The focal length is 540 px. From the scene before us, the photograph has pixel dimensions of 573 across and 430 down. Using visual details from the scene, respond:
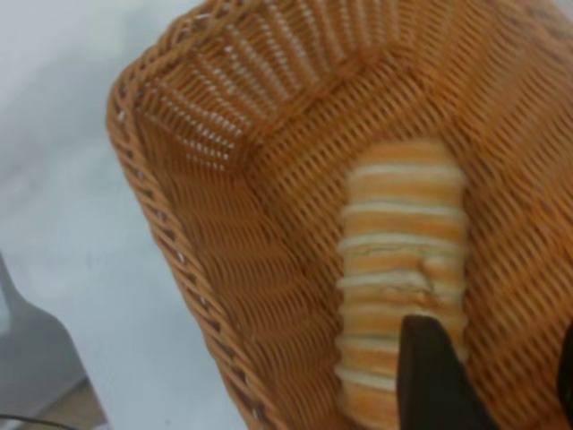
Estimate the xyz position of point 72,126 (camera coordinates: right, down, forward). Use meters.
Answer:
(-0.163, -0.072, 0.426)

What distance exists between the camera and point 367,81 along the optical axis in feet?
1.089

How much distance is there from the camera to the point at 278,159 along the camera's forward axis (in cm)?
34.0

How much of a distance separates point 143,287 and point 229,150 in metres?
0.112

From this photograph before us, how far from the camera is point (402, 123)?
318mm

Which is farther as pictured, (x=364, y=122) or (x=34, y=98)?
(x=34, y=98)

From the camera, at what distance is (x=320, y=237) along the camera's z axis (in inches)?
12.52

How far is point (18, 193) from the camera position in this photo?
427mm

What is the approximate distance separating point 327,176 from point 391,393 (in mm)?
132

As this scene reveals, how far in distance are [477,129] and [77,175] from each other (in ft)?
0.933

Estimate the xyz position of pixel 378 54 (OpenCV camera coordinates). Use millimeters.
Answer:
(58, -99, 329)

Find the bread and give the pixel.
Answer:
(403, 261)

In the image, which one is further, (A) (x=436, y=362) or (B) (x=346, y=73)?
(B) (x=346, y=73)

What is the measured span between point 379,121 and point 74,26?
282 millimetres

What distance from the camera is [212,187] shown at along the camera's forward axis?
1.010 feet

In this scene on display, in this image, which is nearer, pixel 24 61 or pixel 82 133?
pixel 82 133

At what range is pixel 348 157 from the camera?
0.324 metres

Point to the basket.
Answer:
[180, 261]

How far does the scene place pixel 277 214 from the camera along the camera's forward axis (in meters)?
0.331
